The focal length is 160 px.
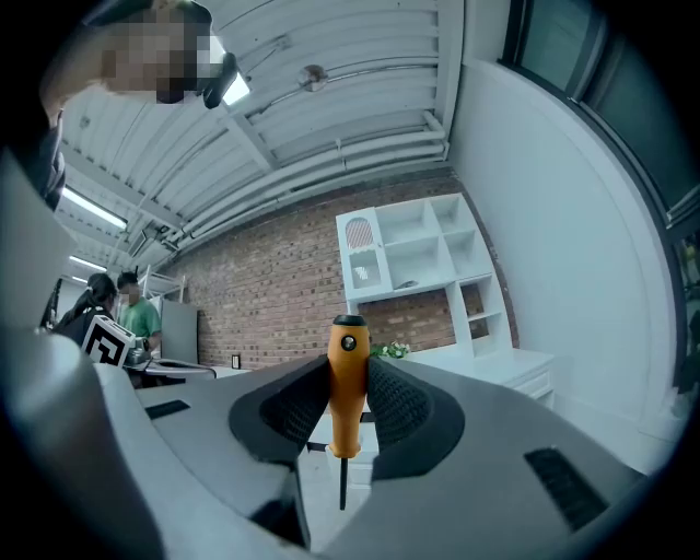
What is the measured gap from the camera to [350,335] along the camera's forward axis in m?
0.105

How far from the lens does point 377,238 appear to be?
43.27 inches

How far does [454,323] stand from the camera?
3.385 ft

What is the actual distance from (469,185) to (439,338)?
147.1 cm

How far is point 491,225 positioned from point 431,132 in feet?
3.203

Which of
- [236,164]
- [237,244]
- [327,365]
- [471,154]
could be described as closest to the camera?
[327,365]

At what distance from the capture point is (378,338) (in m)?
1.235

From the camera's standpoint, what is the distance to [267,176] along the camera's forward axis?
4.625ft

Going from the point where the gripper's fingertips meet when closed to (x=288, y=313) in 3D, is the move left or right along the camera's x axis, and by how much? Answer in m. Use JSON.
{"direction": "left", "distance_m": 0.556}

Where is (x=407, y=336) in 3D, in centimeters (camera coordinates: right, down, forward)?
(44.6, 44.6, 119.0)

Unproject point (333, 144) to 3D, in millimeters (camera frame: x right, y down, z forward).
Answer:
(-175, -1457, 1520)

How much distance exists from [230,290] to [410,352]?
1987mm

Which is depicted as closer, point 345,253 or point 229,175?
point 345,253

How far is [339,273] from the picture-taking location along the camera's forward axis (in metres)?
1.448

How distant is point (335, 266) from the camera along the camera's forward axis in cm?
147.6

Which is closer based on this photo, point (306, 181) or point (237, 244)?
point (306, 181)

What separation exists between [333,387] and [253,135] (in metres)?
2.005

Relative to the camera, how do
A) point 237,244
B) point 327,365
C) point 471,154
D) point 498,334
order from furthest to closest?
point 237,244, point 471,154, point 498,334, point 327,365

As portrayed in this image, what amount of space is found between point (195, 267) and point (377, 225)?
9.082 ft

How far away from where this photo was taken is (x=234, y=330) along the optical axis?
5.115 feet

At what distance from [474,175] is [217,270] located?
3.101 meters

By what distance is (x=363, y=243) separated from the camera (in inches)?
44.34

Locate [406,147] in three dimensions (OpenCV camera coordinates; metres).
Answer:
(0.558, -1.279, 1.320)

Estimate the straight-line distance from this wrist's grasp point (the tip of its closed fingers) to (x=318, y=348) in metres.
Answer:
1.349

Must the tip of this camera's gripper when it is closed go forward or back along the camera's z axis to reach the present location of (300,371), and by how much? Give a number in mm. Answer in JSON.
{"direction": "back", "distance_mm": 22}

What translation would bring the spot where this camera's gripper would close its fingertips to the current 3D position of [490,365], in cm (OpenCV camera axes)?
(73.1, 39.7, 52.8)

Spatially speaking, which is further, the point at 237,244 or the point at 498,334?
the point at 237,244
